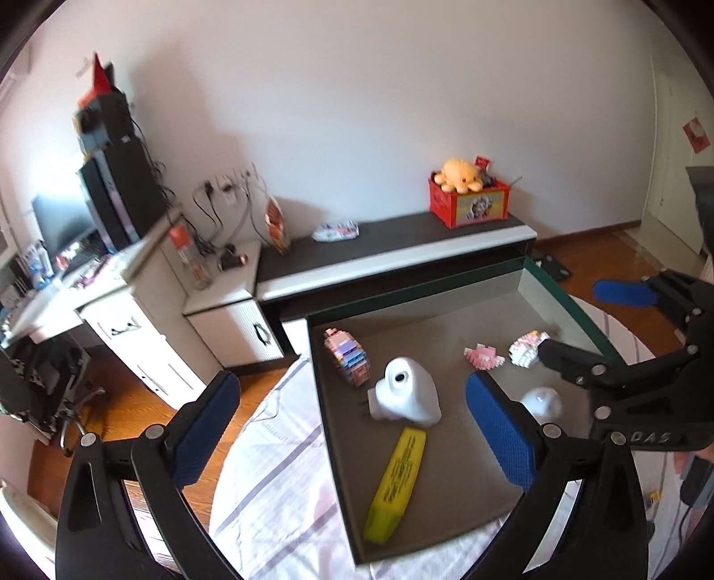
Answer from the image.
How far is the low black-and-white cabinet at pixel <393, 254> to the green-rimmed grey tray at pixel <446, 451>? Round it. 85 cm.
How far is the multicolour brick model at pixel <349, 357> to the yellow plush at pixel <458, 174>? Round it. 100 cm.
How far is the white round toy at pixel <545, 402> to the yellow marker at pixel <396, 482>? Round it. 13 cm.
How far is the surface at <274, 138> to the surface at <555, 375>? Round it. 113 cm.
